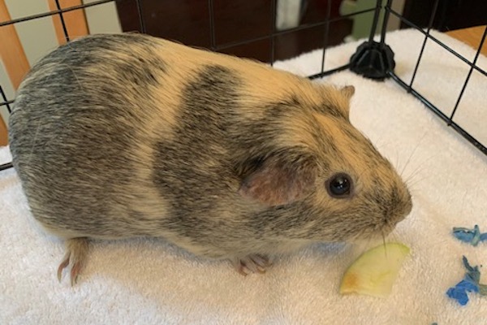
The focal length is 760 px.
[request] The guinea pig: how wide, in inches?
[reply] Roughly 4 inches
[request] In the real world, how wide is the apple slice near (375,270), in inches?
[reply] Roughly 1 inch
[request] From the camera, how far is the guinea pig, in inches?
[reply] Roughly 17 inches
